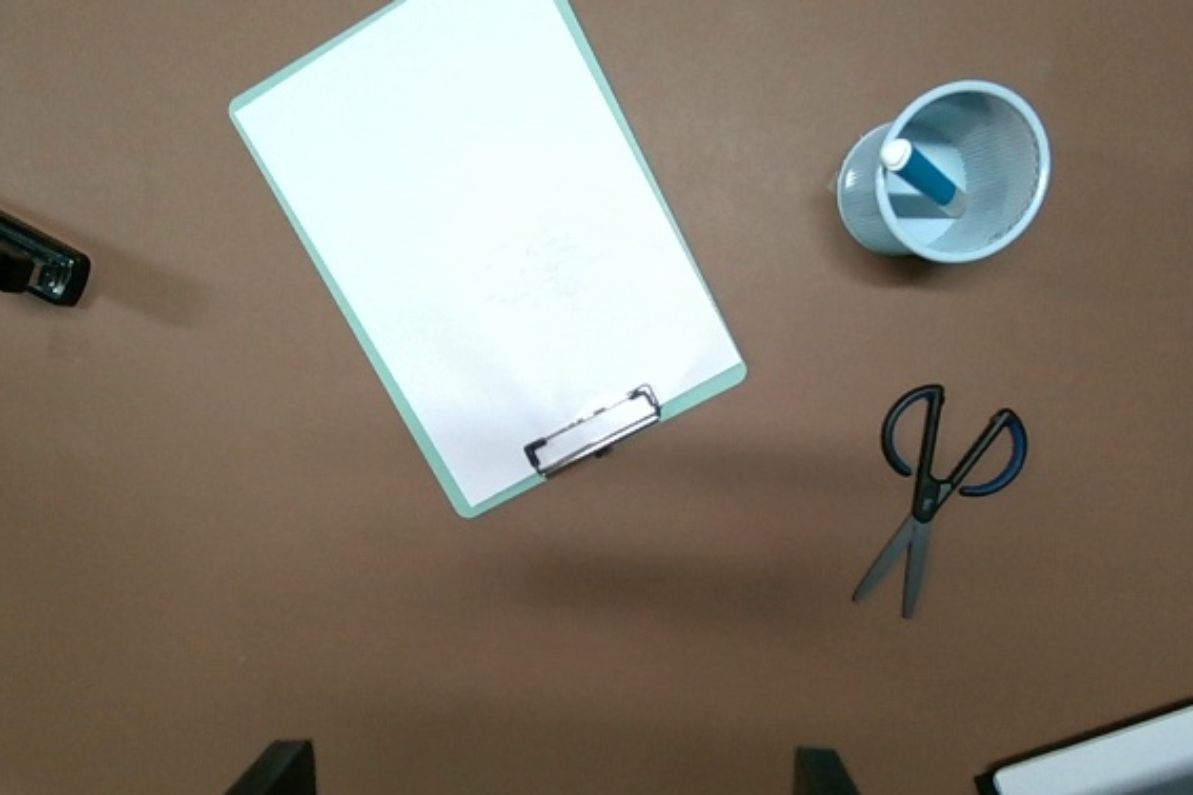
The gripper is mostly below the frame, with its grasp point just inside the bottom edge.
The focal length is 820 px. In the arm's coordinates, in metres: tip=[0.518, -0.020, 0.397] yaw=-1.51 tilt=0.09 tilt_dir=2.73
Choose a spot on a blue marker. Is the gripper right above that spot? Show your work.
Blue marker: pixel (924, 173)
Where the gripper would land: (616, 445)
Offset right in the picture ~ 0.169 m
Offset up in the picture ~ 0.162 m
Picture right, in the arm's axes = (cos(yaw), sin(yaw)) = (cos(-1.51), sin(-1.51)) = (0.061, -0.998)
Picture up, in the arm's axes = (-sin(yaw), cos(yaw)) = (0.998, 0.061)
Move = offset right * picture right + offset up * picture up = 0.169 * (0.061, -0.998) + 0.162 * (0.998, 0.061) = (0.172, -0.159) m
Target = tip + move = (0.518, -0.020) + (0.172, -0.159) = (0.690, -0.179) m
Length of the move = sqrt(0.172**2 + (-0.159)**2) = 0.234 m
Lined up (within 0.02 m)? 0.234 >= 0.02, so no
